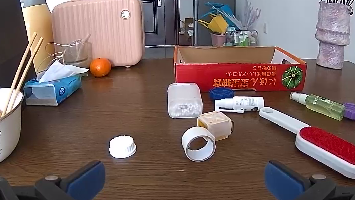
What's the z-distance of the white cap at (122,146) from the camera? about 357 mm
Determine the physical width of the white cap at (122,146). about 42 mm
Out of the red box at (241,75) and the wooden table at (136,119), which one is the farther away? the red box
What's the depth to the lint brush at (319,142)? about 328 mm
